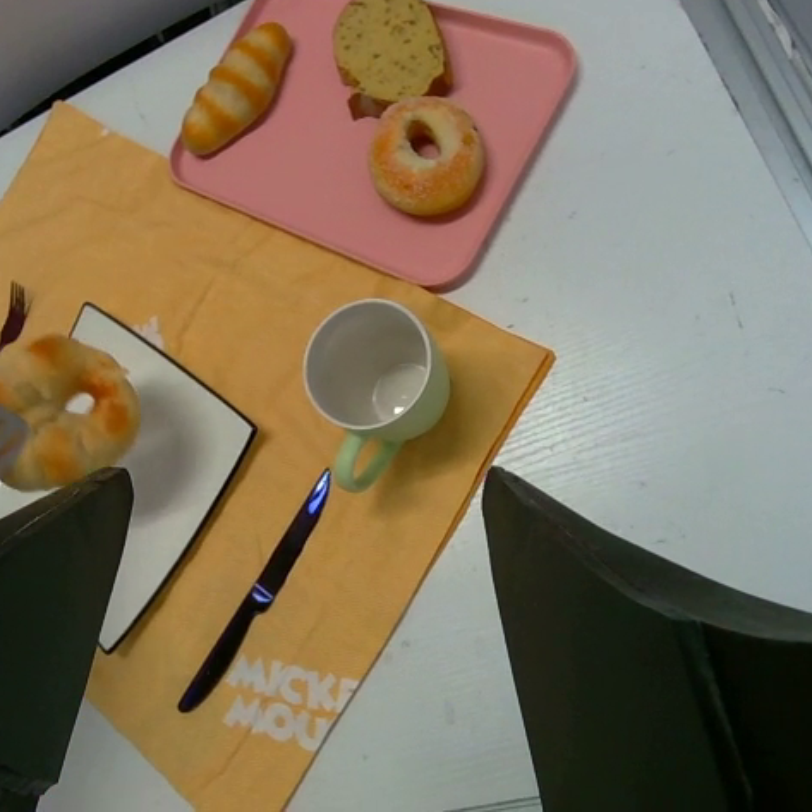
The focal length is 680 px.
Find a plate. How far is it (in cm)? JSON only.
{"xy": [182, 460], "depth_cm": 54.1}
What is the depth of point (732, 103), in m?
0.46
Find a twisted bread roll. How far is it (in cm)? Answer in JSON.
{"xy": [236, 95], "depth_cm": 56.9}
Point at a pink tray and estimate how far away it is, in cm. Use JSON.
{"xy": [296, 172], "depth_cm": 56.9}
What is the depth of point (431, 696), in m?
0.45
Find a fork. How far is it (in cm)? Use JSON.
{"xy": [18, 297], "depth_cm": 65.2}
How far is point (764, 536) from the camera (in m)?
0.40
